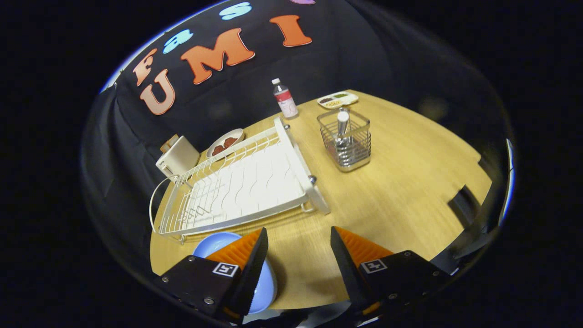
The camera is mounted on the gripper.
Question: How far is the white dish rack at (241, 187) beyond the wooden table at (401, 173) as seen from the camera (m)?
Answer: 0.120

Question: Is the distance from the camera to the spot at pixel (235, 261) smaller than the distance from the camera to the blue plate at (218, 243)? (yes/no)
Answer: yes

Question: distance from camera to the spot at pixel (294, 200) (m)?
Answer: 0.184

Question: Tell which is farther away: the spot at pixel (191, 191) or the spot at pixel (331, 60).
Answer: spot at pixel (331, 60)

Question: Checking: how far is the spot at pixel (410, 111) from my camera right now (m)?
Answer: 0.347

